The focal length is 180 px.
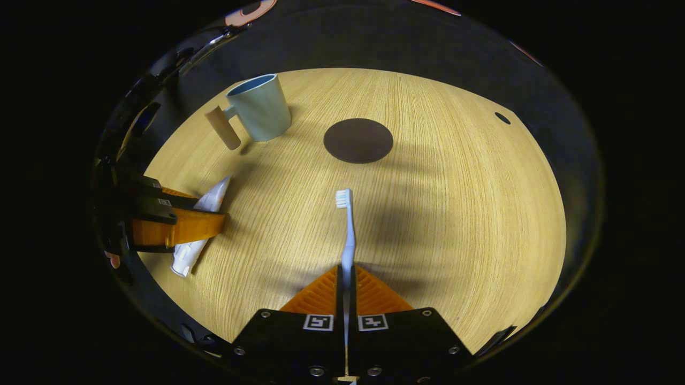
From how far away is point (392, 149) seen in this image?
21.1cm

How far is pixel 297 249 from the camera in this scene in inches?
6.18

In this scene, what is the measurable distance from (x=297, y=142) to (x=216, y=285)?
243 mm

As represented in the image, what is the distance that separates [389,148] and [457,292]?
0.213 metres

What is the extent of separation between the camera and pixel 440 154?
20.6 centimetres

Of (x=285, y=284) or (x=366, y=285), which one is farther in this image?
(x=285, y=284)

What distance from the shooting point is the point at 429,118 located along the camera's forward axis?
24.9 centimetres

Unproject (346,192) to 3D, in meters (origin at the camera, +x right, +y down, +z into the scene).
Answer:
(0.001, -0.005, 0.181)

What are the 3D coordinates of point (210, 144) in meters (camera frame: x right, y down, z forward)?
(-0.272, -0.120, 0.252)

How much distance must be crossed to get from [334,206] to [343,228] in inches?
1.07

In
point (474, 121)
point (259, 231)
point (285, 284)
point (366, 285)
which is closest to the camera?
point (366, 285)

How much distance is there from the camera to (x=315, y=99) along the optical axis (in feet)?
0.944

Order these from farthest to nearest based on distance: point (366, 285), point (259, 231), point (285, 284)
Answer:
point (259, 231), point (285, 284), point (366, 285)

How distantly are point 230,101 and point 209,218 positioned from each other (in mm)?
164

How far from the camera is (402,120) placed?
0.244 meters

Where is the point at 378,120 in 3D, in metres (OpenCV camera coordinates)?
(0.053, -0.138, 0.244)

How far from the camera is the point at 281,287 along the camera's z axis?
5.43 inches

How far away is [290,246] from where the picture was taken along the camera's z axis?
0.158 meters

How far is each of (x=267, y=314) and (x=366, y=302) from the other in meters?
0.060

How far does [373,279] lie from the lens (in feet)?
0.382

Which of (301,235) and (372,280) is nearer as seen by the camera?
(372,280)

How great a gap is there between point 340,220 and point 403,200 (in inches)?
2.79

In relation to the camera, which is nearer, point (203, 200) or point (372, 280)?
point (372, 280)
